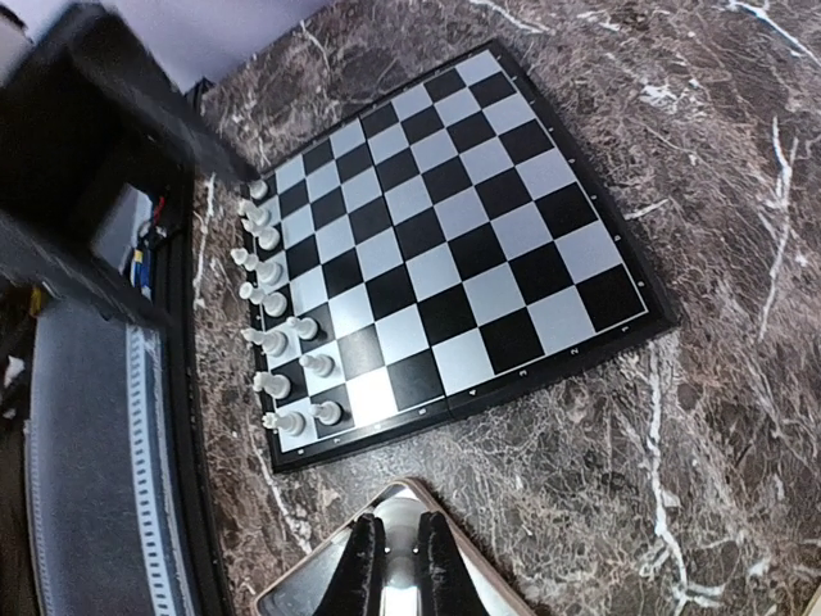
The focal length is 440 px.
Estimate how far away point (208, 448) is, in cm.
35.3
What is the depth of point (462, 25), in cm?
37.3
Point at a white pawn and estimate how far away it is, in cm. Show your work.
Location: (321, 365)
Endpoints: (302, 355), (332, 370)
Apparent size = √((332 - 302)² + (370 - 355)²) = 34 px
Physical size ≈ 2.3 cm
Distance = focal length × physical size / apparent size = 440 × 2.3 / 34 = 29.8 cm
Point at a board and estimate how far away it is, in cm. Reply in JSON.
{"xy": [466, 266], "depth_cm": 27.7}
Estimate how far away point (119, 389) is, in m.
0.438
